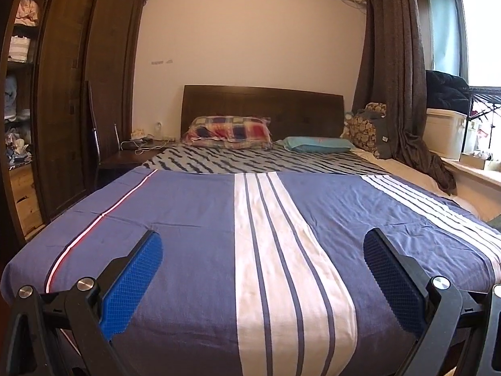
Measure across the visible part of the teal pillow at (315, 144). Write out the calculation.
Physical size ~ 57.7 cm
Opposite edges: (283, 143), (354, 146)
Size in pixels = sqrt((354 - 283)**2 + (146 - 143)**2) = 71 px
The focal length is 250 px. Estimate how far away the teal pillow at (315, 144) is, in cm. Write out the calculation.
Distance from the camera = focal length * physical size / size in pixels = 250 * 57.7 / 71 = 203.2 cm
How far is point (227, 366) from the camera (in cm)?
30.8
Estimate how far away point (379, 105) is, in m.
1.940
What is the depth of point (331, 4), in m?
2.055
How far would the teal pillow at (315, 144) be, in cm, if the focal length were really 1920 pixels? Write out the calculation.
Distance from the camera = focal length * physical size / size in pixels = 1920 * 57.7 / 71 = 1560.3 cm
